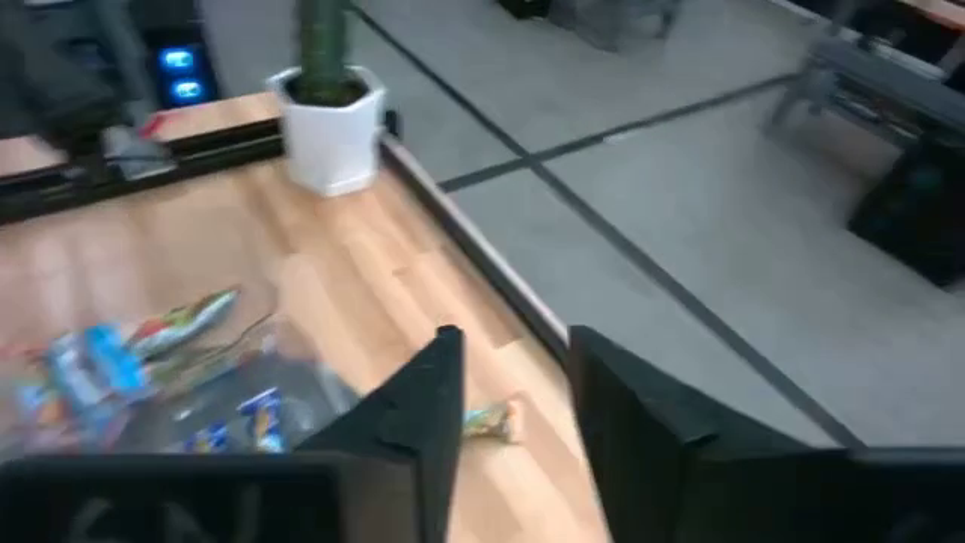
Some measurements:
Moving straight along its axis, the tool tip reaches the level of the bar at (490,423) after 307 mm.
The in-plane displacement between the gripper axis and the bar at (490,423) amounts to 0 mm to the left and 262 mm down.
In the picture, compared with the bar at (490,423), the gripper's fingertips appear higher.
